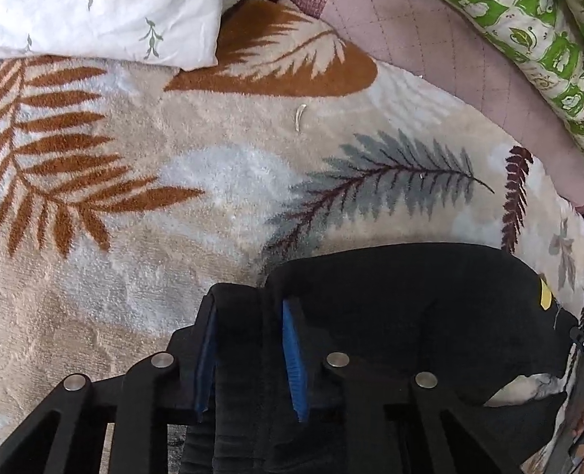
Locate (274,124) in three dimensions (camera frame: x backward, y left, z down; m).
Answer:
(-0.173, 0.009, -0.069)

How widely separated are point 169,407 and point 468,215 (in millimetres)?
257

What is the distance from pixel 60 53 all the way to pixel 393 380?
0.213 meters

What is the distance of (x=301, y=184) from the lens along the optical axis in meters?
0.172

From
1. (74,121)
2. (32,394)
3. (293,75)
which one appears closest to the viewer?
(32,394)

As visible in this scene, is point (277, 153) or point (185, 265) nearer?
point (185, 265)

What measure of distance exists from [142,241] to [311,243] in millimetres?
91

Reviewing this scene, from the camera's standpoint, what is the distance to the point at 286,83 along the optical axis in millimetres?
183

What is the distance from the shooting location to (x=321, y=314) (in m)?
0.133

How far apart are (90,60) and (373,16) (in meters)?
0.225

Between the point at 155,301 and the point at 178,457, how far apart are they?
88 mm

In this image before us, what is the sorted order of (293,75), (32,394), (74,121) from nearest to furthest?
(32,394) < (74,121) < (293,75)

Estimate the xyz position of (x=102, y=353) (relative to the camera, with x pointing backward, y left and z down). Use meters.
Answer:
(-0.114, 0.090, 0.059)

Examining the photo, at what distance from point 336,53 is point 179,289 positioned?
8.19 inches

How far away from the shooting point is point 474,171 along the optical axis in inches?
9.72

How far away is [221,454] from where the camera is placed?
0.104 metres

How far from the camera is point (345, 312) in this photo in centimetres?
13.7

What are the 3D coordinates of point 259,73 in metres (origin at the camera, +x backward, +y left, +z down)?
(-0.177, 0.019, -0.110)

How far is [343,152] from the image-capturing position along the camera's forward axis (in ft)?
0.619

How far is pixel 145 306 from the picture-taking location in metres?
0.128

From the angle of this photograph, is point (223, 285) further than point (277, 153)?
No

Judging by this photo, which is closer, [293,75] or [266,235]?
[266,235]

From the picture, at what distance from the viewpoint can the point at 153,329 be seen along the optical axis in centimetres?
12.7
